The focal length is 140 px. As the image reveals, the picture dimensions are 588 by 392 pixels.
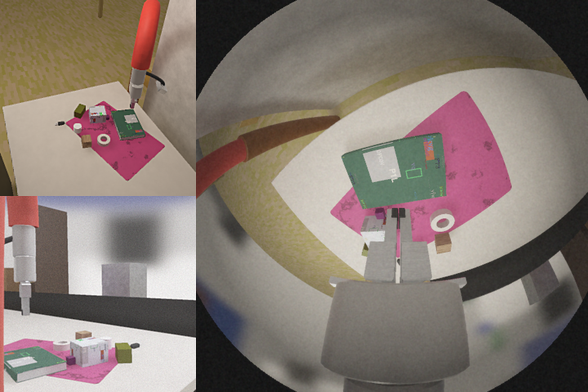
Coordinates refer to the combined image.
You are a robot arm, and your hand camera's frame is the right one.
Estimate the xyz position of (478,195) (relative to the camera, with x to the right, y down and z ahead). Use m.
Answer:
(0.202, -0.001, 0.272)

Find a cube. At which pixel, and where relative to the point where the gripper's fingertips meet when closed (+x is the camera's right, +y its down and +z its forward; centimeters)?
[380,213], offset (-3.2, 1.9, 14.5)

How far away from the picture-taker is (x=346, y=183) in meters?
0.28

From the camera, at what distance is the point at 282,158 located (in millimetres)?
981

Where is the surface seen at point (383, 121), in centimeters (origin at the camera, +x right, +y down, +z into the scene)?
(-1.4, -12.7, 20.6)

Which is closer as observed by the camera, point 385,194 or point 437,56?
point 385,194

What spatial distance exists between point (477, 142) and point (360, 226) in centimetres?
33.7

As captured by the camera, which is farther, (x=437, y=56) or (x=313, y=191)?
(x=437, y=56)

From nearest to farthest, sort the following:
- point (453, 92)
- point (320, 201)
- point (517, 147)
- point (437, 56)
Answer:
1. point (453, 92)
2. point (517, 147)
3. point (320, 201)
4. point (437, 56)

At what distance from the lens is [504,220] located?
0.31 m

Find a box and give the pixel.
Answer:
[373,230]

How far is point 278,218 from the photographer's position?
4.872ft

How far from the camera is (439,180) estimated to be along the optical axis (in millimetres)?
238

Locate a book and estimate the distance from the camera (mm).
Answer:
(397,171), 234 mm

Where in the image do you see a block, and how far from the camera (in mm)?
(442,243), 317 mm

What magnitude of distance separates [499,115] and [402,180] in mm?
239

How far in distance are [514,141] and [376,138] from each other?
0.968 feet

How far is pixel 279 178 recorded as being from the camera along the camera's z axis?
0.28 metres

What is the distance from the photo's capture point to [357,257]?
1.445ft

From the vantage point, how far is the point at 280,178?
279mm

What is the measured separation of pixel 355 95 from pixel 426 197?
87.7 cm
